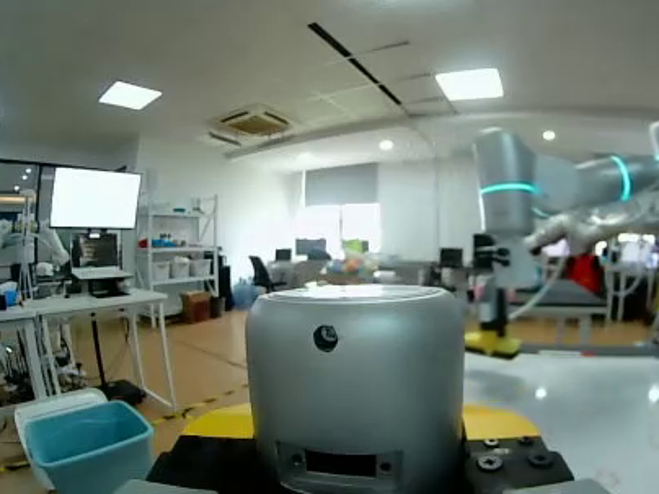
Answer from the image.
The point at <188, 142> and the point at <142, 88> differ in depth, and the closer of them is the point at <142, 88>.
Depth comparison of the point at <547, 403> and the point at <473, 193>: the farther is the point at <473, 193>.
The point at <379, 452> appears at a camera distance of six centimetres.
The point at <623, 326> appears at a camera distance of two hundred ninety-one centimetres.
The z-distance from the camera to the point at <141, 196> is four hundred twenty-nine centimetres.
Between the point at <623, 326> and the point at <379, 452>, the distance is four hundred fifty-five centimetres.
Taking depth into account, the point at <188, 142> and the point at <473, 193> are four hundred forty-one centimetres apart.
